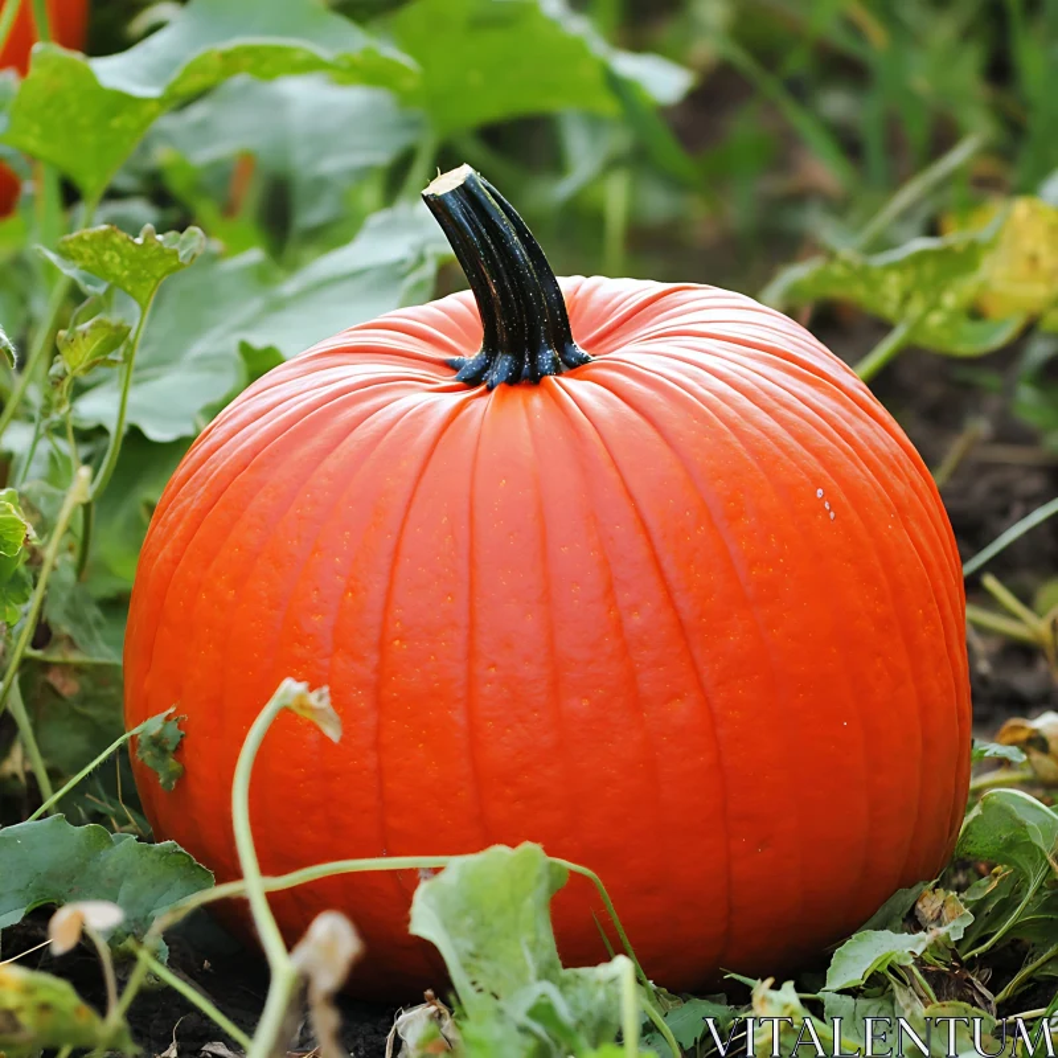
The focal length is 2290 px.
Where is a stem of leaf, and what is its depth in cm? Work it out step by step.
Pixel: (122, 407)
Opposite edges: (95, 500), (151, 299)
Size in pixels = √((151 − 95)² + (500 − 299)²) = 209 px
Real size ≈ 7.6 cm
Distance from the camera = focal length × real size ÷ size in pixels = 2290 × 7.6 ÷ 209 = 83.3 cm
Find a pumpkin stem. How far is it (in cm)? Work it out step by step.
Pixel: (504, 284)
Opposite edges: (459, 168), (538, 380)
Size in pixels = √((538 − 459)² + (380 − 168)²) = 226 px
Real size ≈ 7.7 cm
Distance from the camera = focal length × real size ÷ size in pixels = 2290 × 7.7 ÷ 226 = 78.0 cm
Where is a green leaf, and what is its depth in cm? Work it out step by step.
Pixel: (262, 319)
Opposite edges: (74, 414), (437, 229)
Size in pixels = √((437 − 74)² + (414 − 229)²) = 407 px
Real size ≈ 17.9 cm
Distance from the camera = focal length × real size ÷ size in pixels = 2290 × 17.9 ÷ 407 = 100.7 cm
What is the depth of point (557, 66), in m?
1.195
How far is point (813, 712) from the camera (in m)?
0.733
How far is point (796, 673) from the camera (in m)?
0.730
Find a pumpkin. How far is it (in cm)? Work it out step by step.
Pixel: (562, 616)
Opposite edges: (152, 530), (966, 696)
Size in pixels = √((966 − 152)² + (696 − 530)²) = 831 px
Real size ≈ 26.8 cm
Distance from the camera = focal length × real size ÷ size in pixels = 2290 × 26.8 ÷ 831 = 73.9 cm
